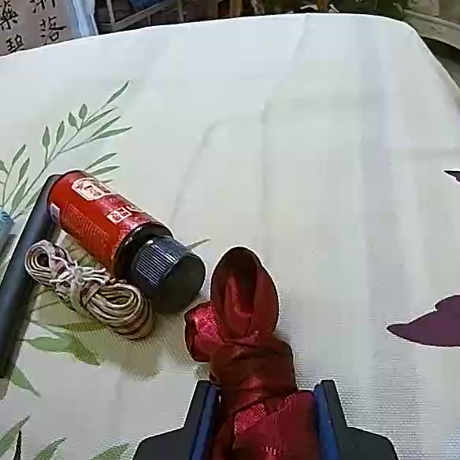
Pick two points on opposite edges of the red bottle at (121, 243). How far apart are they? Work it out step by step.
Real size: about 2.1 cm
Edge pixels: (104, 265), (146, 213)
Size in the image = sqrt((146 - 104)^2 + (265 - 213)^2) = 67 px
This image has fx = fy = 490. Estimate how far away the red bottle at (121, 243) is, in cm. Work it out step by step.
Depth = focal length * real size / size in the image = 490 * 2.1 / 67 = 15.4 cm
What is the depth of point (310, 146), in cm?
20.0
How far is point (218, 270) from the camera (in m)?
0.13
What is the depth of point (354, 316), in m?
0.14
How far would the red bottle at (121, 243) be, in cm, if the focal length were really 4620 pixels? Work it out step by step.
Depth = focal length * real size / size in the image = 4620 * 2.1 / 67 = 144.8 cm
